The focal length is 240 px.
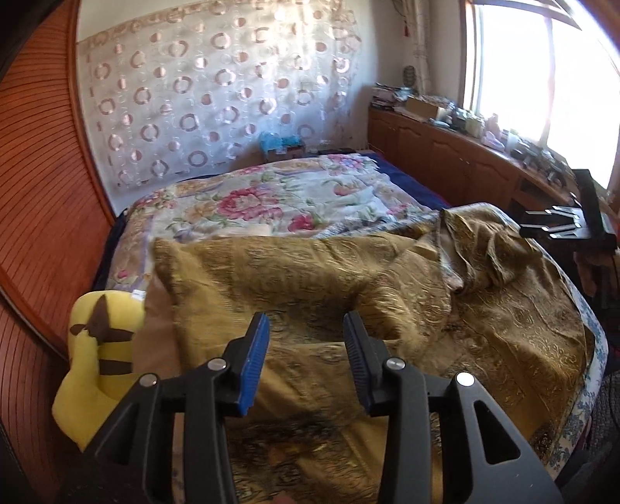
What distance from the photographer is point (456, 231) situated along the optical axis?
29.5 centimetres

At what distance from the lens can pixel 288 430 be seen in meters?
0.144

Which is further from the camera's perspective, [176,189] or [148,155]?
[148,155]

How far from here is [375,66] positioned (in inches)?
62.23

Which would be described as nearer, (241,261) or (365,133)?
(241,261)

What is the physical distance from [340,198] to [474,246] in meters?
0.705

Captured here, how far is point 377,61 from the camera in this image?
5.077 feet

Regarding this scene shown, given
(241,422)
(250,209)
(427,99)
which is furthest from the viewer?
(427,99)

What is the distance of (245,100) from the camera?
4.849 ft

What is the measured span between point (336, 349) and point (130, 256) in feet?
2.619

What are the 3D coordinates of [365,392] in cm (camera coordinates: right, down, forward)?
(1.9, 4.4, 6.9)

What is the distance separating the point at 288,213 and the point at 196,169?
1.259m

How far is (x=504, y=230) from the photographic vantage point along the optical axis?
294 millimetres

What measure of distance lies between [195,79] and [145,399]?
191.6 cm

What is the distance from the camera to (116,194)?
1468mm

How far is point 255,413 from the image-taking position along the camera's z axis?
0.131 metres

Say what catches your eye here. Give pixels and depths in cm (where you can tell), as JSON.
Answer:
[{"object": "gold patterned garment", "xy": [318, 279], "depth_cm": 21.3}, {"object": "slatted wooden wardrobe", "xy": [39, 194]}, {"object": "floral quilt", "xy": [271, 198], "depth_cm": 97.3}, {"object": "yellow plush toy", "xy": [101, 349]}]

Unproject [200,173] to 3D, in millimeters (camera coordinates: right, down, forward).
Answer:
(-868, -687, 1696)
